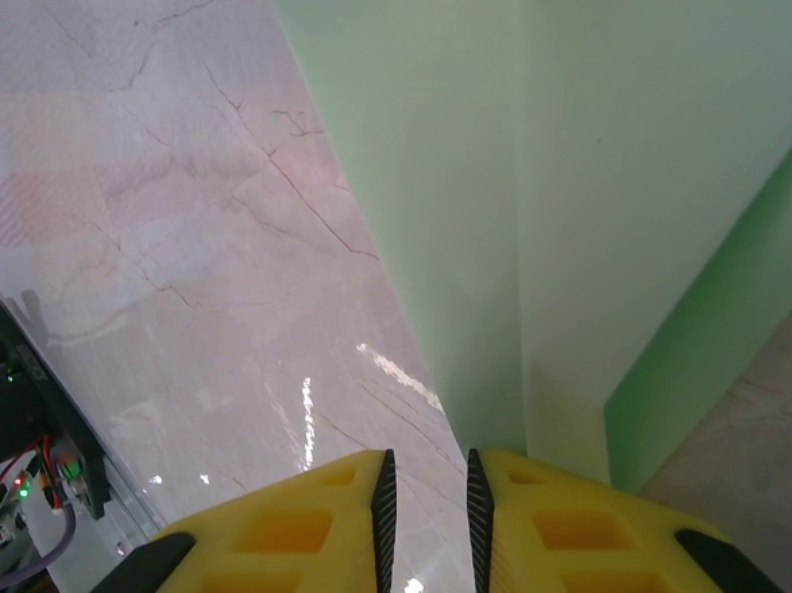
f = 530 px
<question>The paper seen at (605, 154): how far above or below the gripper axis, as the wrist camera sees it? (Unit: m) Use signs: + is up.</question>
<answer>0.057</answer>
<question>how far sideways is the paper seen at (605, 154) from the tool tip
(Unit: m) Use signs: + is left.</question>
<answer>-0.022</answer>
